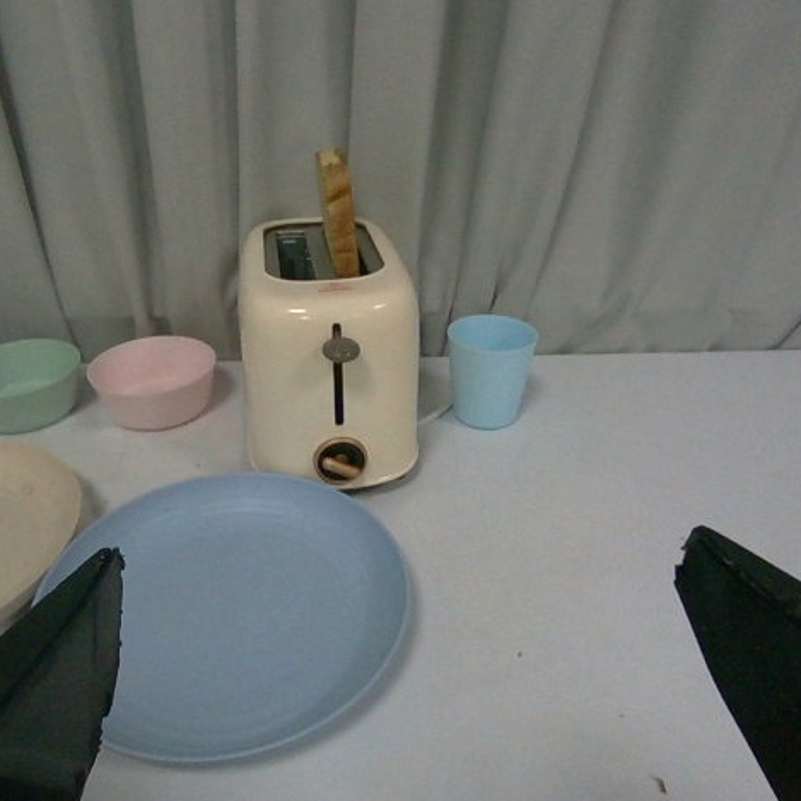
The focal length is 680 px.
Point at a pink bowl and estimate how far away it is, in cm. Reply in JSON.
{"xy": [144, 366], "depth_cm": 67.8}
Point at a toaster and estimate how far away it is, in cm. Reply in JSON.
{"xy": [330, 344], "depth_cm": 45.1}
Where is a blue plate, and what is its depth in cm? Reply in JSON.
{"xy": [267, 617], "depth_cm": 42.0}
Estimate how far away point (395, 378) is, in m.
0.489
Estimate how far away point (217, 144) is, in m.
0.590
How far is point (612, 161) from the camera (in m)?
0.602
